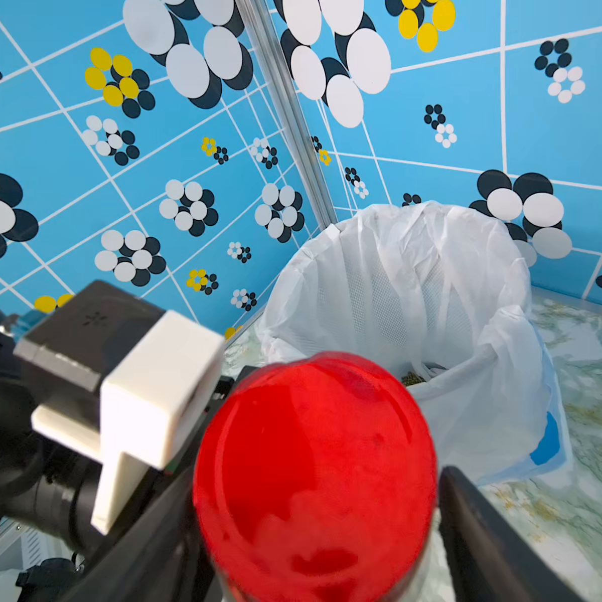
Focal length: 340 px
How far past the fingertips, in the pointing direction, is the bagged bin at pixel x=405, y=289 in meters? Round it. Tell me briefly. Around 0.33 meters forward.
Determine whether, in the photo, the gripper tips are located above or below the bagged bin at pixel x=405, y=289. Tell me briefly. In the photo, the gripper tips are below the bagged bin at pixel x=405, y=289.
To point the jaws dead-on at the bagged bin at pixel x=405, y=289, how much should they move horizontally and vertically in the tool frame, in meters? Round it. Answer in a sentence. You'd move 0.12 meters right and 0.10 meters down.
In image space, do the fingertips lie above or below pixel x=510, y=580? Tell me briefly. In the photo, the fingertips are above pixel x=510, y=580.
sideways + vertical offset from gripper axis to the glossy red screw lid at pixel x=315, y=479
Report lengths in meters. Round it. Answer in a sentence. Shift it 0.00 meters right and 0.02 meters up.
